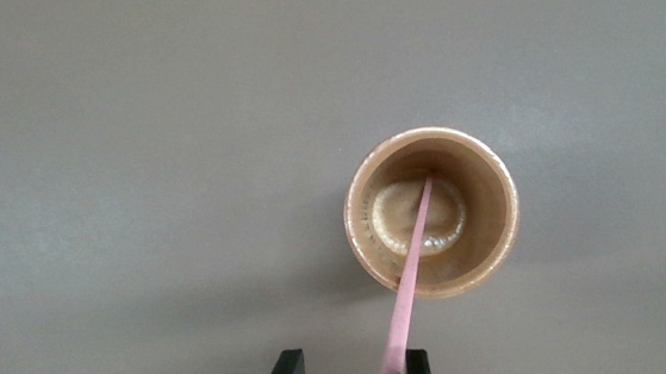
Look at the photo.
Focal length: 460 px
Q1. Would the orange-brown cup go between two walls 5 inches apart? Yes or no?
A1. Yes.

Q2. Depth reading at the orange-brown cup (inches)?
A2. Roughly 11.5 inches from the viewpoint.

